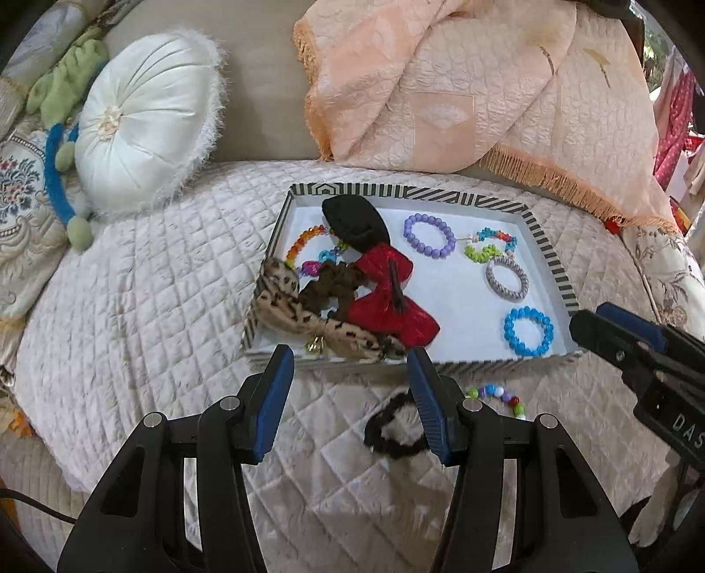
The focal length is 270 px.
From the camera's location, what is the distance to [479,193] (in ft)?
1.287

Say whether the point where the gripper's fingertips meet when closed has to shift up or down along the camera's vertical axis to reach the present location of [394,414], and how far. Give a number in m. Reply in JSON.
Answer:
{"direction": "down", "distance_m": 0.065}

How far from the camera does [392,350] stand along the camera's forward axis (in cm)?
22.0

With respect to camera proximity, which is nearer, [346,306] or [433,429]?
[433,429]

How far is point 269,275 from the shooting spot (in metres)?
0.216

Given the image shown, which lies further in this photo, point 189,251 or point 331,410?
point 189,251

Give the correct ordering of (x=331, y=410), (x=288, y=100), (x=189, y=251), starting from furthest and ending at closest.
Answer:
(x=288, y=100) → (x=189, y=251) → (x=331, y=410)

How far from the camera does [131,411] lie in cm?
18.2

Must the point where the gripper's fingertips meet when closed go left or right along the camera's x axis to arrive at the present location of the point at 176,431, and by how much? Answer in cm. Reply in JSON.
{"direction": "left", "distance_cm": 5.4}

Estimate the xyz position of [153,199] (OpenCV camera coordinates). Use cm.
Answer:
(-32.7, -15.1, 35.3)

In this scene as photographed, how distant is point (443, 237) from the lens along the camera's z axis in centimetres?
31.8

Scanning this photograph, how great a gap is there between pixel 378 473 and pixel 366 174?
40.2 centimetres

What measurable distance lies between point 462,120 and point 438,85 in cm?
6.8

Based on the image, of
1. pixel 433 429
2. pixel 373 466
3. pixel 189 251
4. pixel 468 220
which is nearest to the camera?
pixel 433 429

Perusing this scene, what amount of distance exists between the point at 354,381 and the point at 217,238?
0.829 feet

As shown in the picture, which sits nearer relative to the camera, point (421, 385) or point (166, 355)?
point (421, 385)

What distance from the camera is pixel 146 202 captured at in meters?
0.352

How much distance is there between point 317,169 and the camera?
16.72 inches

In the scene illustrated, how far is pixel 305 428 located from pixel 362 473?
0.057m

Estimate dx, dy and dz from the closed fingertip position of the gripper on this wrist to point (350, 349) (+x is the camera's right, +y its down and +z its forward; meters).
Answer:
(0.002, 0.015, 0.090)

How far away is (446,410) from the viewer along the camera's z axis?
75 mm

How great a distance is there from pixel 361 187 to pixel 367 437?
0.918ft

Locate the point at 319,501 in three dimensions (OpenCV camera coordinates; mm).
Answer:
(-21, 157, 155)

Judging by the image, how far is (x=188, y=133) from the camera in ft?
1.049

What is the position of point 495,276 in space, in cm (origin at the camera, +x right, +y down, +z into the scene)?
(16.9, -1.4, 28.0)

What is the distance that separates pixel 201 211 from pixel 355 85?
30.0cm

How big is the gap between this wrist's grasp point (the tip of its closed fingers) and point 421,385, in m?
0.045
